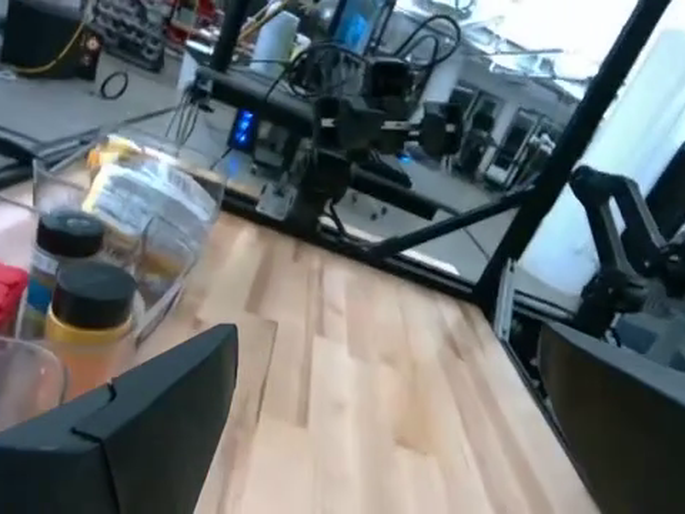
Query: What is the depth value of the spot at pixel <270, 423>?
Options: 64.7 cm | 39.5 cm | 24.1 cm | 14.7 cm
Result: 39.5 cm
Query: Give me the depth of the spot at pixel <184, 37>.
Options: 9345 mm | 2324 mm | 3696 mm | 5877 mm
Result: 5877 mm
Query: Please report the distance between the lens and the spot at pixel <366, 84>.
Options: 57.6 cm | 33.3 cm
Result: 57.6 cm
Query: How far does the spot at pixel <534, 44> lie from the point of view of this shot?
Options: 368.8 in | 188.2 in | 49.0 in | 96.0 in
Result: 188.2 in
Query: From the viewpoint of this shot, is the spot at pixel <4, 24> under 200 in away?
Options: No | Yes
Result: Yes
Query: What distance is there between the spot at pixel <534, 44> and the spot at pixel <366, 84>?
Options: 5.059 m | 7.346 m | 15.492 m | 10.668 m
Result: 5.059 m
